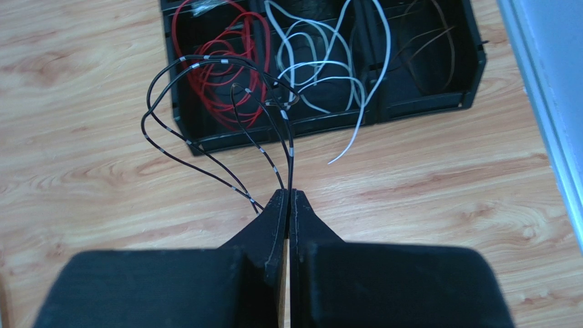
* **the black sorting bin near (424, 103) distance from lens:** 362 mm
* **viewer distance to the spot at pixel (21, 258):** 423 mm
* **distance camera to the spot at pixel (505, 48):** 402 mm
* **the spot at pixel (322, 109) camera distance:** 407 mm
* **viewer distance to the spot at pixel (59, 91):** 447 mm
* **depth of the spot at pixel (261, 49):** 347 mm
* **real distance the spot at pixel (247, 150) to the black sorting bin near (424, 103):** 239 mm
* **range the spot at pixel (89, 74) to the spot at pixel (59, 91):** 52 mm
